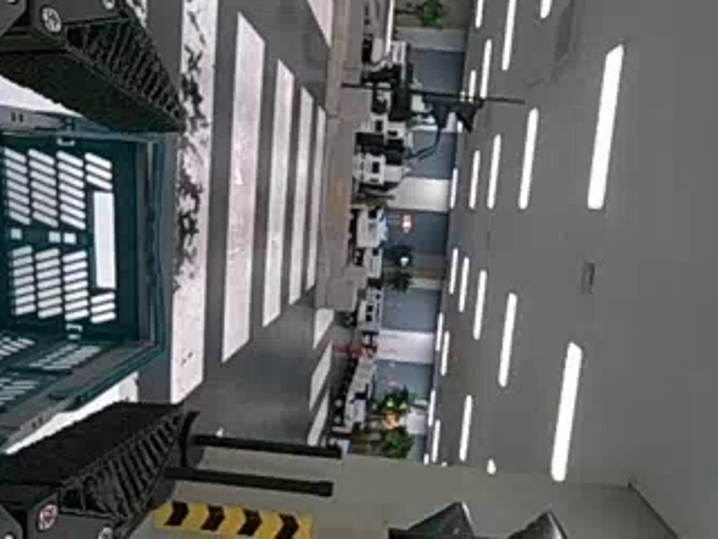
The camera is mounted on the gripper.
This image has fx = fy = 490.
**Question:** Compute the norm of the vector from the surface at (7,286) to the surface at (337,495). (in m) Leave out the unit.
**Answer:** 2.59

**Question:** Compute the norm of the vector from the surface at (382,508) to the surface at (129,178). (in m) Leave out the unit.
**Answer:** 2.61

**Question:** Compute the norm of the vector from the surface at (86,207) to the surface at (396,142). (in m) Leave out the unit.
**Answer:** 9.70

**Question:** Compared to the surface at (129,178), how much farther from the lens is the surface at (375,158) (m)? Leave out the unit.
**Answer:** 8.72

